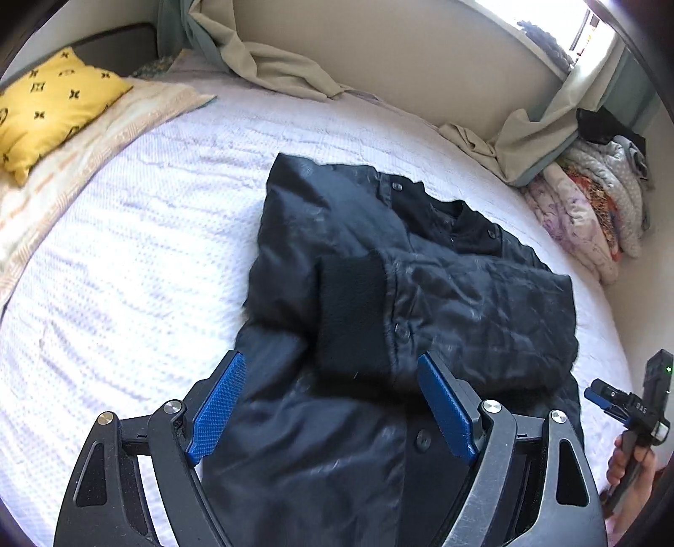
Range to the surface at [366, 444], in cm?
Approximately 16.4 cm

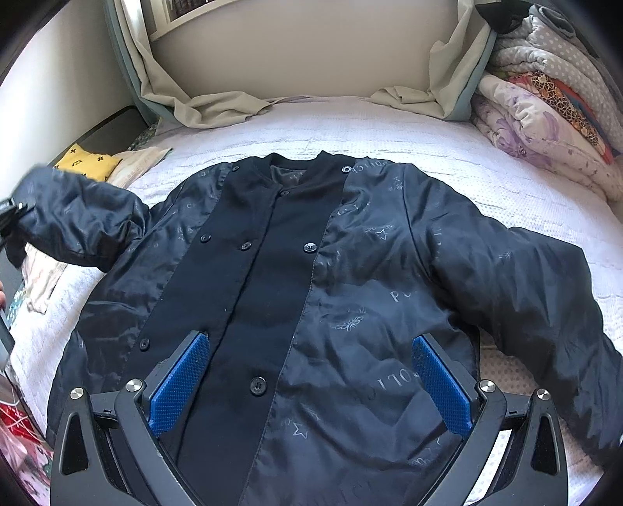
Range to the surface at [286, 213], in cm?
Approximately 32.2 cm

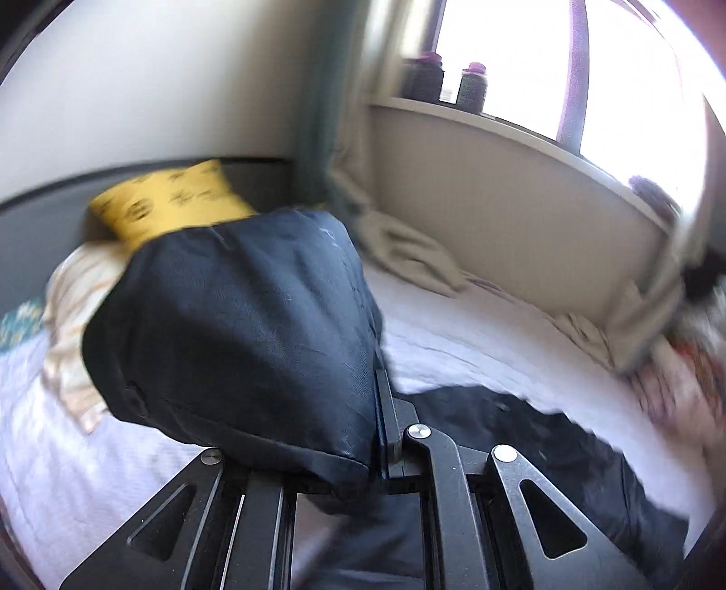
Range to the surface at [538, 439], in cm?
Approximately 31.0 cm

